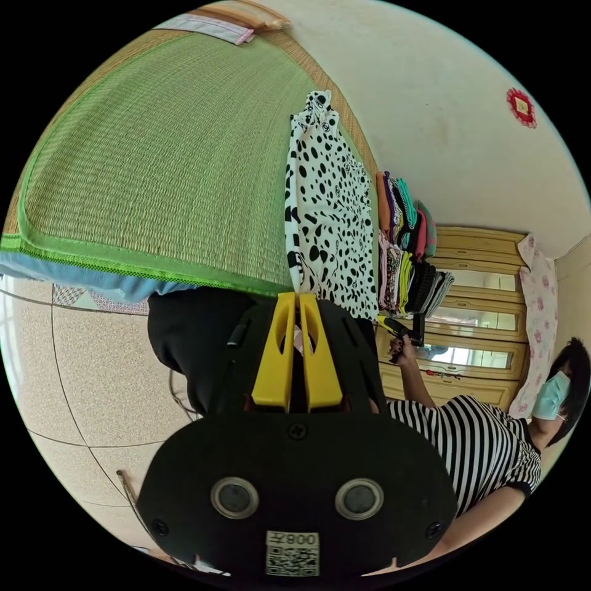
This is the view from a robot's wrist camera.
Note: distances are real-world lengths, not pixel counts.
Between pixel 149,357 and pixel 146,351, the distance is 1.8 inches.
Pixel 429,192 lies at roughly 62.8 inches from the camera.
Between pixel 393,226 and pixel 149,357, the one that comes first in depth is pixel 149,357.
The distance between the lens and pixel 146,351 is 32.5 inches.
